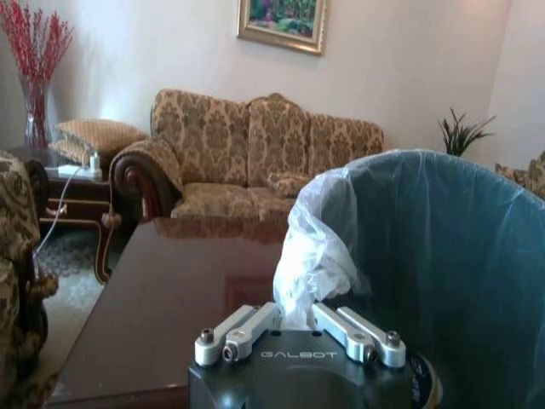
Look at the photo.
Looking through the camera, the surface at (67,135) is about 1.86 meters away.
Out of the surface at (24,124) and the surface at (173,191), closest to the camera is the surface at (173,191).
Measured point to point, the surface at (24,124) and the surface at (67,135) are 0.65 meters apart.
